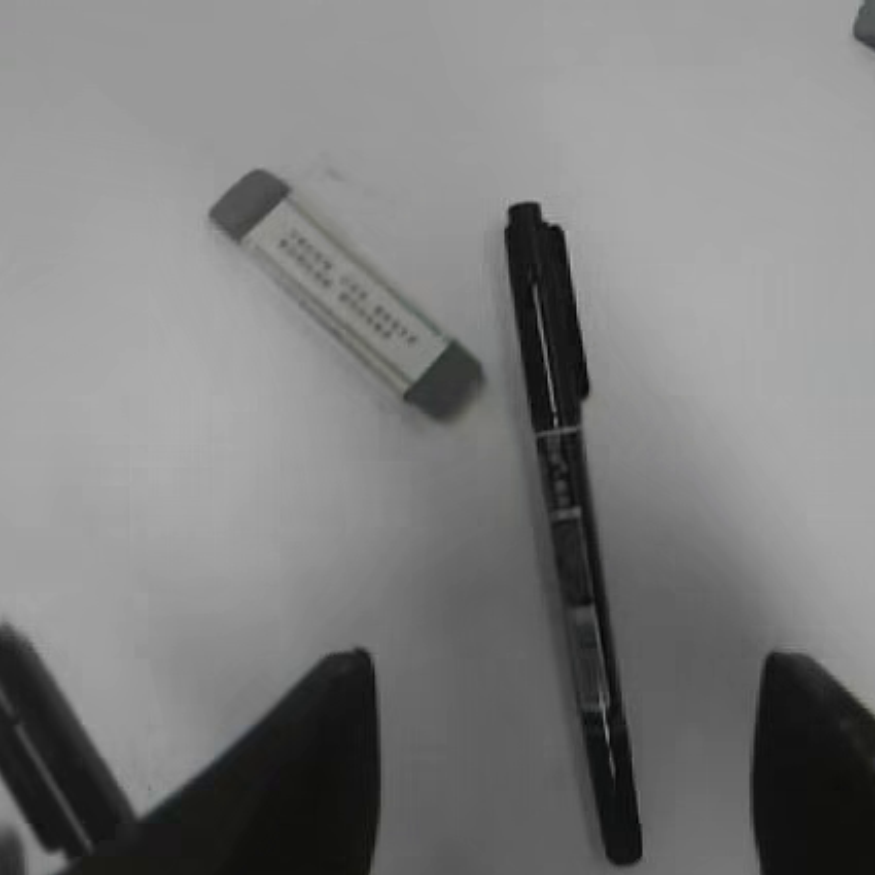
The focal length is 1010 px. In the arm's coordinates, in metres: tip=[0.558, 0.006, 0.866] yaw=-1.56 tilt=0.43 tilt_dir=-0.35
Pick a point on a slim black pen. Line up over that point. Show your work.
Slim black pen: at (571, 526)
Spot straight below the gripper: (485, 641)
Gap right in the image ≈ 0.017 m
Gap up in the image ≈ 0.025 m
Image right, in the arm's axes = (cos(yaw), sin(yaw)) = (cos(-1.56), sin(-1.56)) = (0.011, -1.000)
Image up, in the arm's axes = (-sin(yaw), cos(yaw)) = (1.000, 0.011)
Move = gap right × image right + gap up × image up = 0.017 × (0.011, -1.000) + 0.025 × (1.000, 0.011) = (0.025, -0.017) m
New position = tip + move = (0.558, 0.006) + (0.025, -0.017) = (0.583, -0.011) m
Distance to move = √(0.025² + (-0.017)²) = 0.030 m
Lined up to begin with (within 0.02 m)? 0.030 ≥ 0.02, so no
